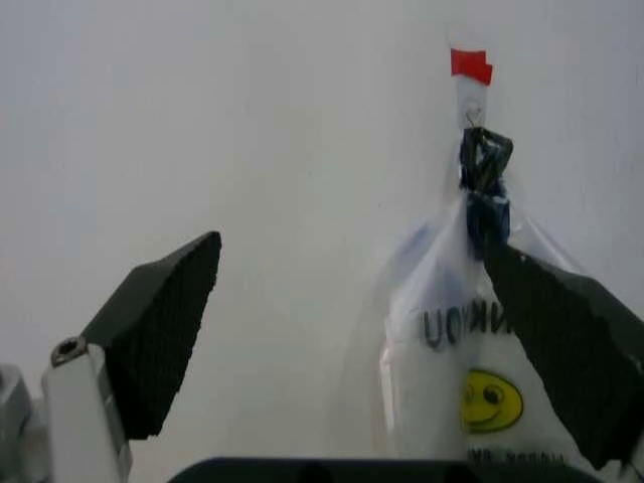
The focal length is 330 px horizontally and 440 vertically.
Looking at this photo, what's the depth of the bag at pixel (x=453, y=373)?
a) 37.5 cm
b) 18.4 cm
a) 37.5 cm
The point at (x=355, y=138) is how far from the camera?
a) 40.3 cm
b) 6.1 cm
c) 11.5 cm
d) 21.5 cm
a) 40.3 cm
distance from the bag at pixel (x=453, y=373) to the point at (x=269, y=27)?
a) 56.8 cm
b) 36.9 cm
b) 36.9 cm
